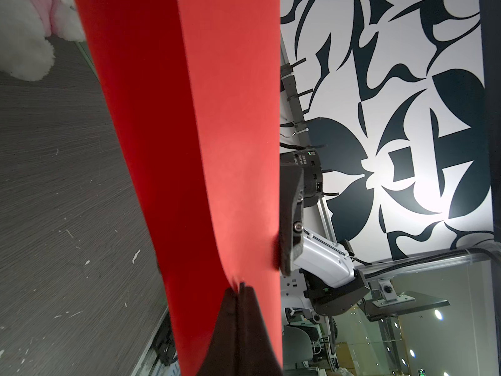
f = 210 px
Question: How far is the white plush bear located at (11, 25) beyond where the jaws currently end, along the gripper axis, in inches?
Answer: About 9.7 in.

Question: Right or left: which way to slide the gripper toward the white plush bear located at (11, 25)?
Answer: Left.

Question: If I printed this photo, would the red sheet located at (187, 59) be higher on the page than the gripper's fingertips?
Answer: Yes.

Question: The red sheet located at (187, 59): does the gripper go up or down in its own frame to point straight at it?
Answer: Up.

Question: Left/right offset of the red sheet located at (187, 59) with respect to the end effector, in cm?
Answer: Left 1.4 cm.

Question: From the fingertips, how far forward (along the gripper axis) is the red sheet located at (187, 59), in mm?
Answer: About 8 mm.

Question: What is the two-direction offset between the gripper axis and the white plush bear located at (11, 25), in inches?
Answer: Left 10.8 in, up 5.2 in.

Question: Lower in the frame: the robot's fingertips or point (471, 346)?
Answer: Point (471, 346).

